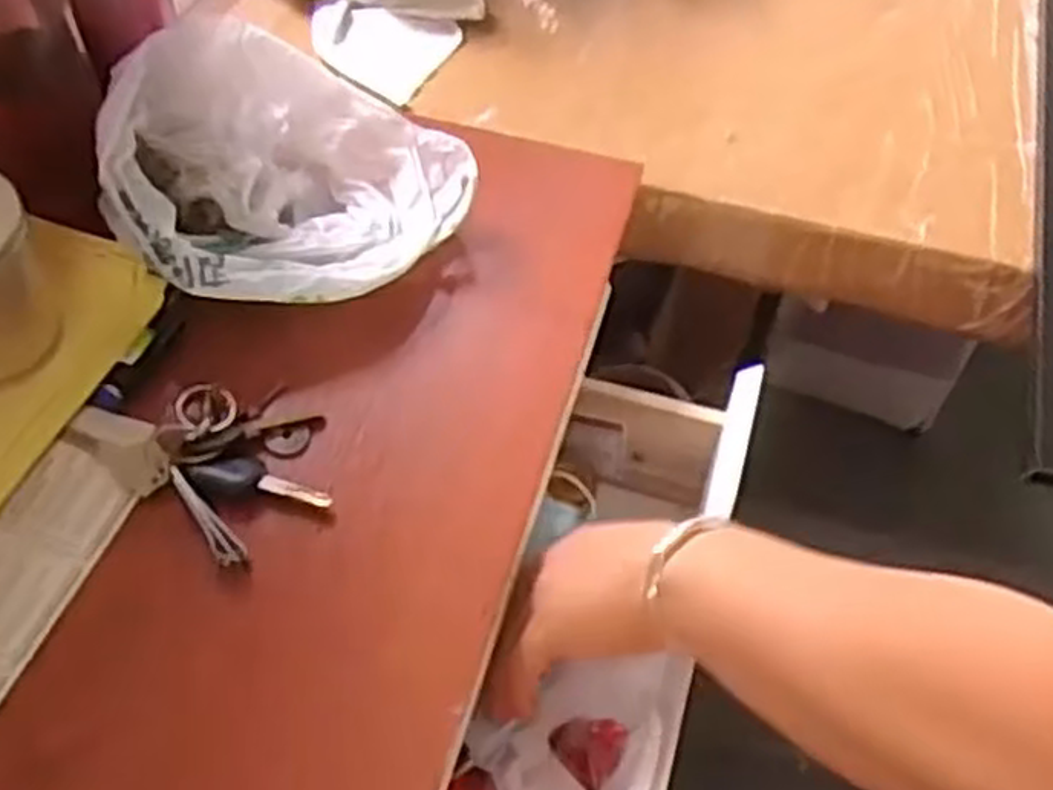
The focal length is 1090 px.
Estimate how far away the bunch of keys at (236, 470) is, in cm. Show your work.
Endpoints: (226, 387), (226, 568)
Physical span ≈ 9.0 cm
Apparent span = 568 - 387 = 181 px
Distance = focal length · physical span / apparent span = 1090 · 9.0 / 181 = 54.2 cm
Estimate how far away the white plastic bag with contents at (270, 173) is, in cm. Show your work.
Endpoints: (96, 158), (474, 158)
Physical span ≈ 21.5 cm
Apparent span = 474 - 96 = 378 px
Distance = focal length · physical span / apparent span = 1090 · 21.5 / 378 = 62.0 cm
